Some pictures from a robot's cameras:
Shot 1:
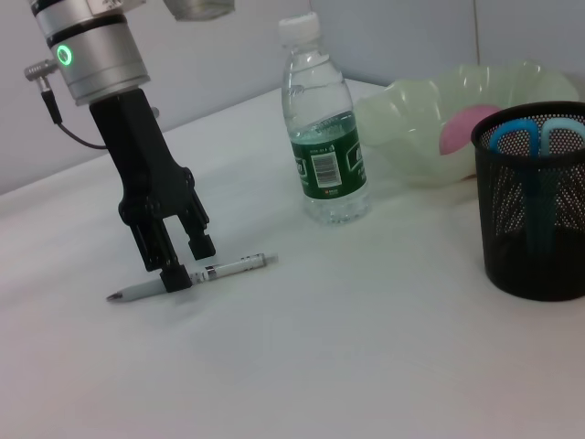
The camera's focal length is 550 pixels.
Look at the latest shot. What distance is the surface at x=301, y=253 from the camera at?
Roughly 47.7 cm

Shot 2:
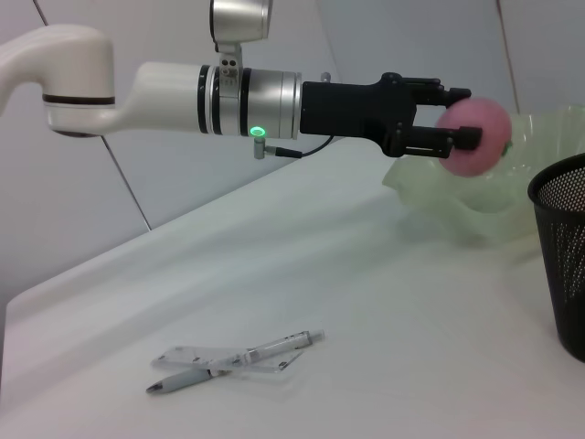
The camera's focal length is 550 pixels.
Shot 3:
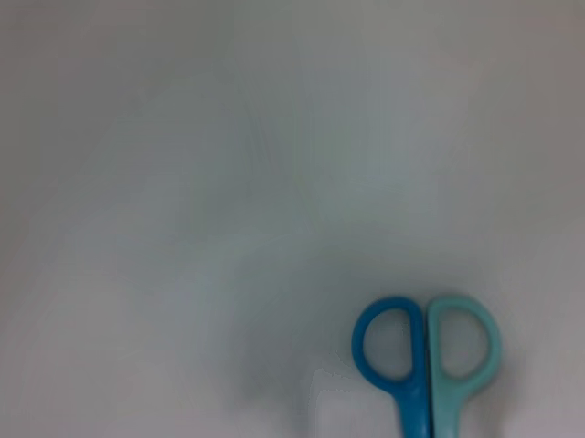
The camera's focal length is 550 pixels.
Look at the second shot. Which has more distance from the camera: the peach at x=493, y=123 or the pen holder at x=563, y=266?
The peach

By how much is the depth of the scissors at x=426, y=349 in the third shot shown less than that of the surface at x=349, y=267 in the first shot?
24.1 cm

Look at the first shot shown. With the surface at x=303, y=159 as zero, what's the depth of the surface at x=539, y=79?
Roughly 8.7 cm

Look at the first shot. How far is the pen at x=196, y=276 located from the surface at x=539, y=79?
Roughly 39.2 cm

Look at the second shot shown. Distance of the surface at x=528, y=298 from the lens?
Roughly 40.4 cm

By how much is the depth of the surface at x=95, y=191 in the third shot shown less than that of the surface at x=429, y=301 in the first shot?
17.0 cm

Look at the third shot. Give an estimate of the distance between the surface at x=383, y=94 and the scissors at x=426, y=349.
Roughly 9.6 cm

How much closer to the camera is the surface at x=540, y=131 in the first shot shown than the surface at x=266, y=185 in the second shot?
51.2 cm

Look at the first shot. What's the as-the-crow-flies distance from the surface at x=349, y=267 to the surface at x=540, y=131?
Roughly 16.9 cm

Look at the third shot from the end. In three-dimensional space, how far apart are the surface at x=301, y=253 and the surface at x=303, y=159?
Roughly 8.1 cm

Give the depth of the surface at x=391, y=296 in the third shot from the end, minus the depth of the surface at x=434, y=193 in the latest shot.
19.2 cm

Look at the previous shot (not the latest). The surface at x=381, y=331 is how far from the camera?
Roughly 42.5 cm

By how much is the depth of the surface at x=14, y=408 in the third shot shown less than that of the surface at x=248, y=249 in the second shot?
44.7 cm

